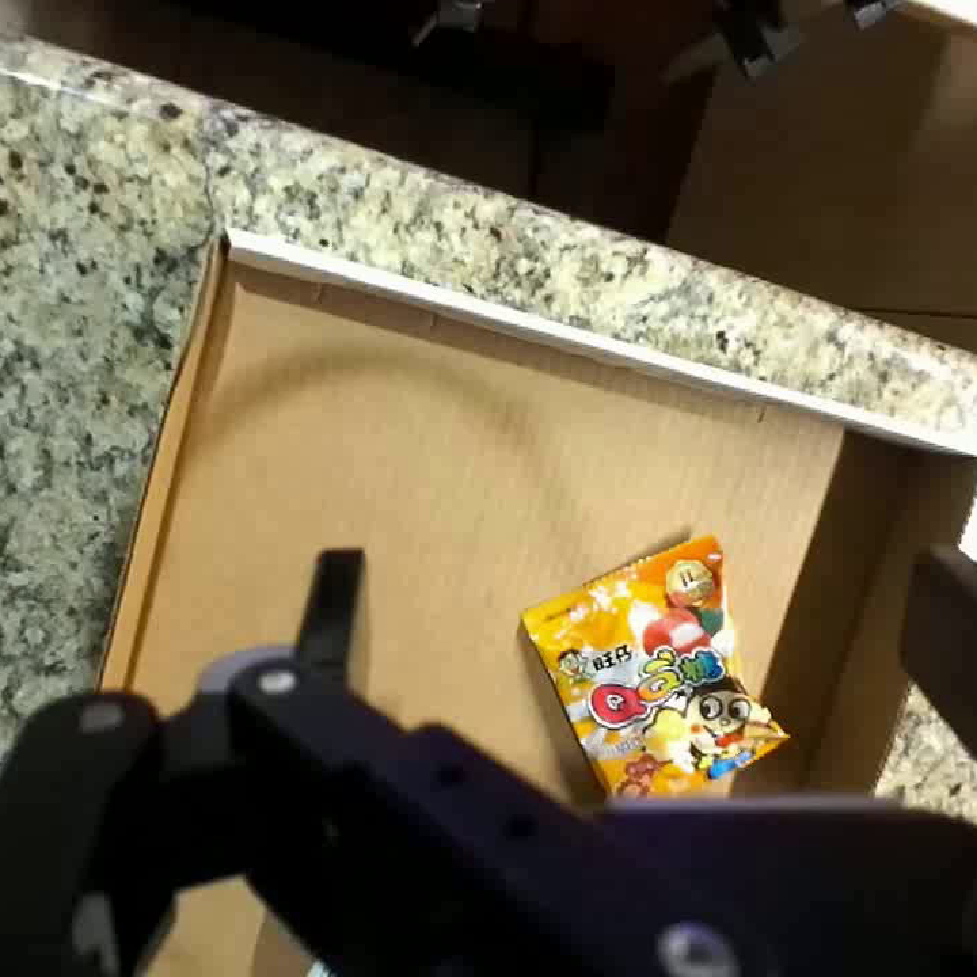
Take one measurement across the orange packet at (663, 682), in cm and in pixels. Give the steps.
Real size ~ 8.0 cm
Edges: (570, 725), (736, 650)
Size in the image = sqrt((736 - 570)**2 + (725 - 650)**2) = 182 px
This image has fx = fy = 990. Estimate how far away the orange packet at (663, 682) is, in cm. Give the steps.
Depth = focal length * real size / size in the image = 990 * 8.0 / 182 = 43.5 cm
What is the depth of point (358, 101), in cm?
122.6
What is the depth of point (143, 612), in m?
0.383
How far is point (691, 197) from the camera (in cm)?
131.3
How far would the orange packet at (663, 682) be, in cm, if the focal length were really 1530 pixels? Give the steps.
Depth = focal length * real size / size in the image = 1530 * 8.0 / 182 = 67.3 cm
